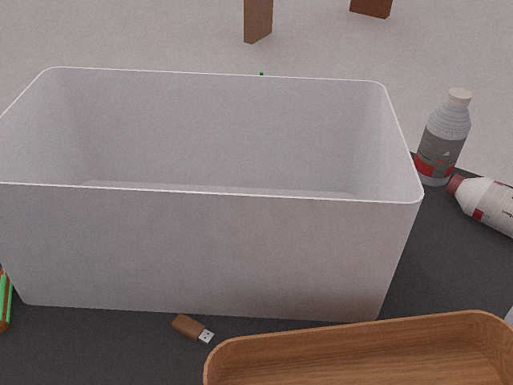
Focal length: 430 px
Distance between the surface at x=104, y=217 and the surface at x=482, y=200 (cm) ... 45.4 centimetres
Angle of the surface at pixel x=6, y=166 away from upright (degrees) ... 0 degrees
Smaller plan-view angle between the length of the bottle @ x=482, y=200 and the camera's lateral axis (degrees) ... 45 degrees
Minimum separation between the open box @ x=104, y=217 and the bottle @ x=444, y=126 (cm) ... 10.7 centimetres
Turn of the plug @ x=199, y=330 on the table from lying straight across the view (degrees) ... 30 degrees
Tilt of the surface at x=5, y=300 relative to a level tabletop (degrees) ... 50 degrees
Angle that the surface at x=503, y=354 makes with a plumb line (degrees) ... 0 degrees
